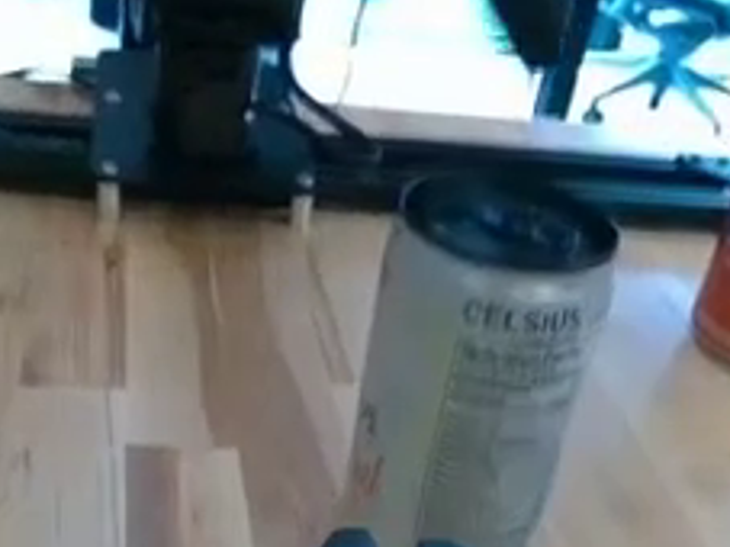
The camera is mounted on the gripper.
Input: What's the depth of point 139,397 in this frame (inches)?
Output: 16.9 in from the camera.
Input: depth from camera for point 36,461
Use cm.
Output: 38.4 cm.
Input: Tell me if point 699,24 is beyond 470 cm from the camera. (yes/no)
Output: No
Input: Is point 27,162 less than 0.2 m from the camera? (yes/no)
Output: No
